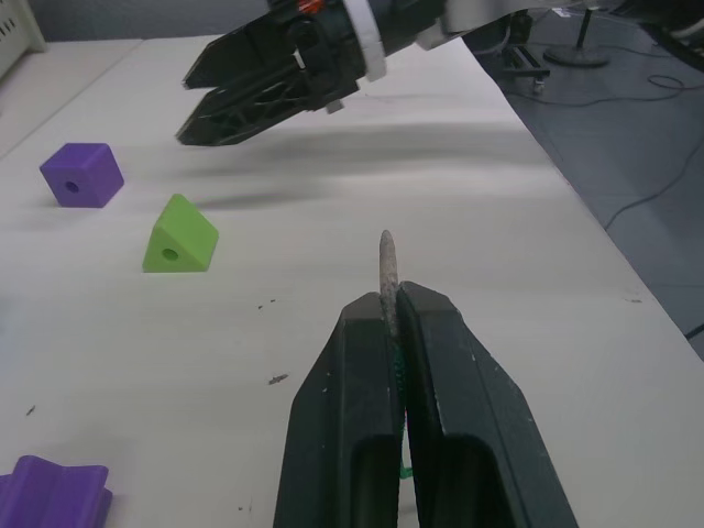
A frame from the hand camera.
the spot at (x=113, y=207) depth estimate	26.0 cm
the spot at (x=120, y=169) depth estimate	29.5 cm
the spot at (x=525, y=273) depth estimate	20.5 cm
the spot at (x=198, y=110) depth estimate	24.7 cm
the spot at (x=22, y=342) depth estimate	18.7 cm
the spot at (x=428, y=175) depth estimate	27.6 cm
